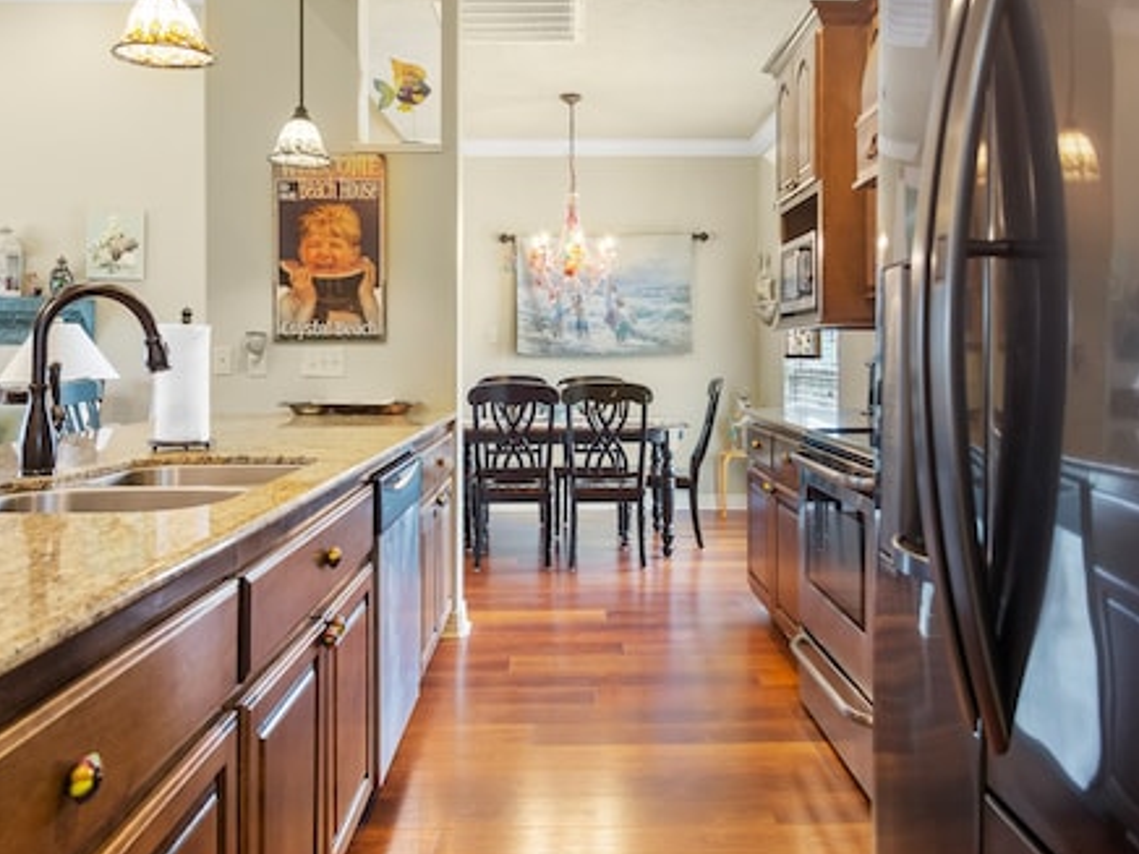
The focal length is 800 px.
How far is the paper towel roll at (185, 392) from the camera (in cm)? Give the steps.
Opposite edges: (182, 323), (180, 446)
Real size: about 30.4 cm
Size in pixels = sqrt((182 - 180)^2 + (446 - 323)^2) = 123 px
Distance = focal length * real size / size in pixels = 800 * 30.4 / 123 = 197.7 cm
